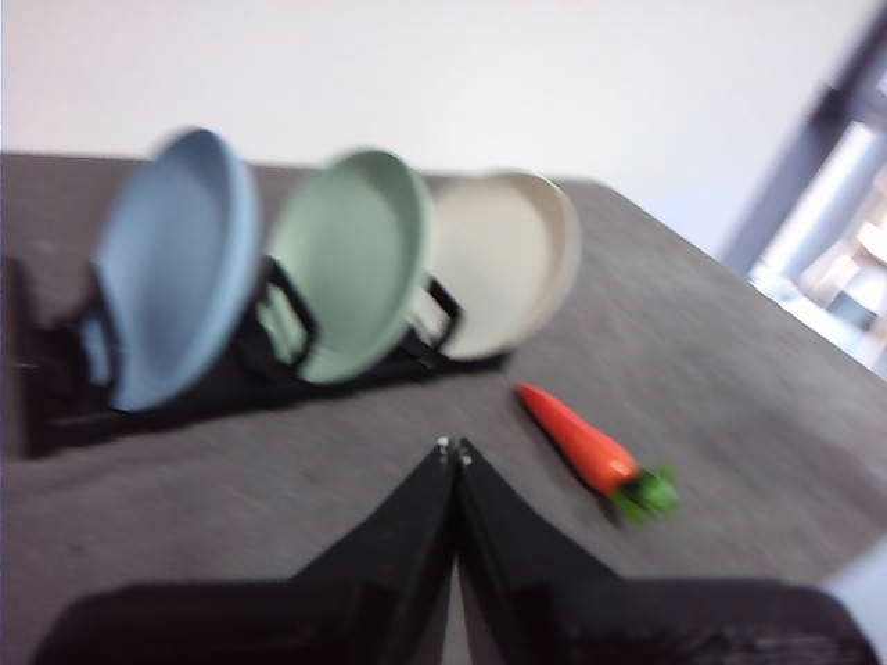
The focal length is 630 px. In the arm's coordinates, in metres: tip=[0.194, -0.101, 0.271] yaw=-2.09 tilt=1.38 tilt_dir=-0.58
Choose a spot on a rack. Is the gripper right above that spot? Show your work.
Rack: at (85, 402)
Going straight down, the gripper lands: below the image
Gap right in the image ≈ -0.188 m
Gap up in the image ≈ 0.235 m
Image right, in the arm's axes = (cos(yaw), sin(yaw)) = (cos(-2.09), sin(-2.09)) = (-0.496, -0.868)
Image up, in the arm's axes = (-sin(yaw), cos(yaw)) = (0.868, -0.496)
Move = gap right * image right + gap up * image up = -0.188 * (-0.496, -0.868) + 0.235 * (0.868, -0.496) = (0.297, 0.047) m
New position = tip + move = (0.194, -0.101) + (0.297, 0.047) = (0.491, -0.054) m
Length of the move = sqrt(0.297^2 + 0.047^2) = 0.301 m
Lined up (within 0.02 m)? 0.301 >= 0.02, so no
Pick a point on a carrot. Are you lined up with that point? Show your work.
Carrot: at (595, 442)
Going straight down, the gripper lands: below the image
Gap right in the image ≈ 0.188 m
Gap up in the image ≈ 0.303 m
Image right, in the arm's axes = (cos(yaw), sin(yaw)) = (cos(-2.09), sin(-2.09)) = (-0.496, -0.868)
Image up, in the arm's axes = (-sin(yaw), cos(yaw)) = (0.868, -0.496)
Move = gap right * image right + gap up * image up = 0.188 * (-0.496, -0.868) + 0.303 * (0.868, -0.496) = (0.170, -0.313) m
New position = tip + move = (0.194, -0.101) + (0.170, -0.313) = (0.364, -0.414) m
Length of the move = sqrt(0.170^2 + (-0.313)^2) = 0.356 m
Lined up (within 0.02 m)? 0.356 >= 0.02, so no
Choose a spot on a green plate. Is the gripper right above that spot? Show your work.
Green plate: at (354, 265)
Going straight down, the gripper lands: below the image
Gap right in the image ≈ -0.042 m
Gap up in the image ≈ 0.402 m
Image right, in the arm's axes = (cos(yaw), sin(yaw)) = (cos(-2.09), sin(-2.09)) = (-0.496, -0.868)
Image up, in the arm's axes = (-sin(yaw), cos(yaw)) = (0.868, -0.496)
Move = gap right * image right + gap up * image up = -0.042 * (-0.496, -0.868) + 0.402 * (0.868, -0.496) = (0.370, -0.163) m
New position = tip + move = (0.194, -0.101) + (0.370, -0.163) = (0.564, -0.264) m
Length of the move = sqrt(0.370^2 + (-0.163)^2) = 0.404 m
Lined up (within 0.02 m)? 0.404 >= 0.02, so no
